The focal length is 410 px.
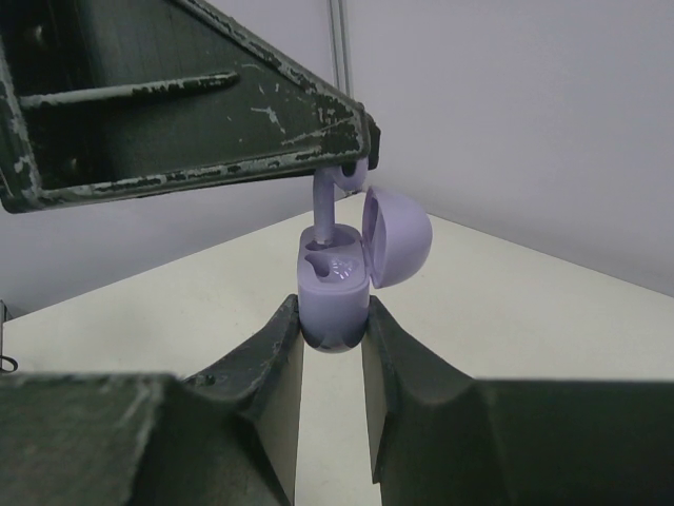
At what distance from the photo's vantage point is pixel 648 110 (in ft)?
1.578

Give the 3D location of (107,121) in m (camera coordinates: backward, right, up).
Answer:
(-0.101, -0.057, 0.033)

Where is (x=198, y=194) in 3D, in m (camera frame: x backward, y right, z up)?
(-0.804, -0.276, 0.120)

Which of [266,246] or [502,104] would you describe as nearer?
[502,104]

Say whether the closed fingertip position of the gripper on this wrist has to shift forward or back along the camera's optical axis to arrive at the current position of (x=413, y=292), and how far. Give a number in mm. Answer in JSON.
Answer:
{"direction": "forward", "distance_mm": 421}

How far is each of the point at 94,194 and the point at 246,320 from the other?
0.468m

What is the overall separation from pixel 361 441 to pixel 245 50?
0.353 m

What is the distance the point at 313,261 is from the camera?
121mm

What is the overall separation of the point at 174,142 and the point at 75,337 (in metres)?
0.569

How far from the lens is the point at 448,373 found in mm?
81

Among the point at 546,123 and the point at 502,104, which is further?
the point at 502,104

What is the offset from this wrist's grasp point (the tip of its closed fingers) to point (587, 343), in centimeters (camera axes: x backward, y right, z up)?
(-30.2, 27.8, -7.9)

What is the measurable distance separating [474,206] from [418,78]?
251 mm

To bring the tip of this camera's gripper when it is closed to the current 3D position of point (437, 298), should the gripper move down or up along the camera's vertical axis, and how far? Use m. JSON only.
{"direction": "down", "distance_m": 0.040}

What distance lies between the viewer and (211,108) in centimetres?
9.9

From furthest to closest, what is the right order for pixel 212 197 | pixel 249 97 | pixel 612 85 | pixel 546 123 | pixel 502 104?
pixel 212 197, pixel 502 104, pixel 546 123, pixel 612 85, pixel 249 97

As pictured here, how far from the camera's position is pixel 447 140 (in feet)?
2.416

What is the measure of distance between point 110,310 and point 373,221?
0.601 metres

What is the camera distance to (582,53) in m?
0.514

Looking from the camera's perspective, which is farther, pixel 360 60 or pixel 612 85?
pixel 360 60

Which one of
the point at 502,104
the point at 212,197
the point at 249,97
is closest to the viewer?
the point at 249,97

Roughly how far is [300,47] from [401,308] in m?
0.582

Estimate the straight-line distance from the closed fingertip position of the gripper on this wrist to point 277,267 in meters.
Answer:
0.531

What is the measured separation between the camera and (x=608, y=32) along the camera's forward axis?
1.592 ft

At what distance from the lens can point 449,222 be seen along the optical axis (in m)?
0.756

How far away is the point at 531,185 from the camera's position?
63.5 cm

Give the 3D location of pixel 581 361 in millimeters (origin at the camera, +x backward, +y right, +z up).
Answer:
(-430, 258, -111)
